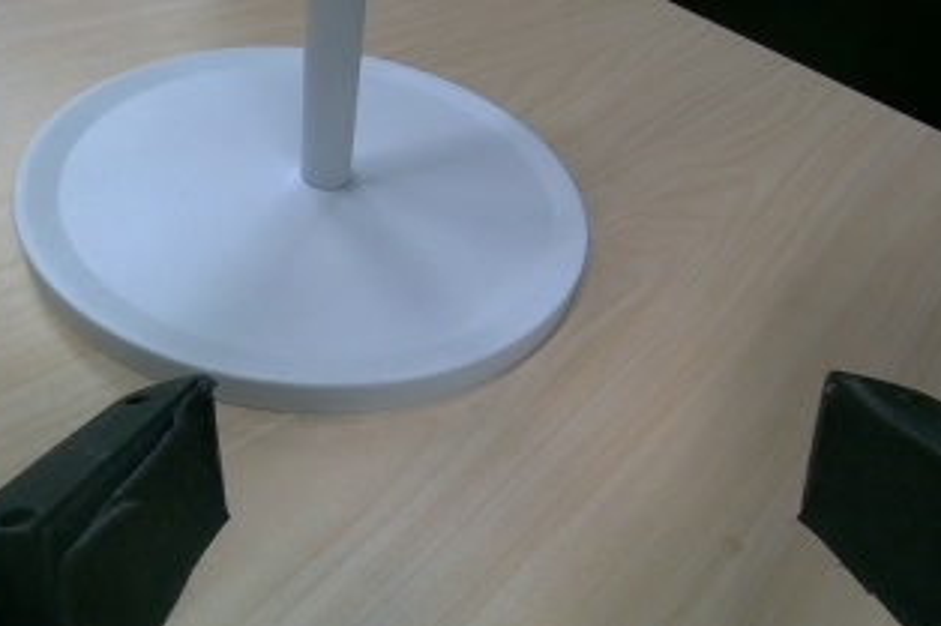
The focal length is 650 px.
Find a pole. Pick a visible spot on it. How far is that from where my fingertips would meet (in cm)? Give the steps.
Where the fingertips would meet: pixel (505, 402), depth ≈ 11.4 cm
Pole: pixel (331, 88), depth ≈ 21.7 cm
Forward = object depth - fingertip depth = 21.7 - 11.4 = 10.3 cm
Right of the fingertips ≈ -4.9 cm
Down from the fingertips ≈ -9.9 cm
Straight-line distance = sqrt(forward^2 + right^2 + down^2) = sqrt(10.3^2 + (-4.9)^2 + (-9.9)^2) = 15.1 cm
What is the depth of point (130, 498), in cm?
6.9
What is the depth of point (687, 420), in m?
0.217
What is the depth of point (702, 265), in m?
0.276
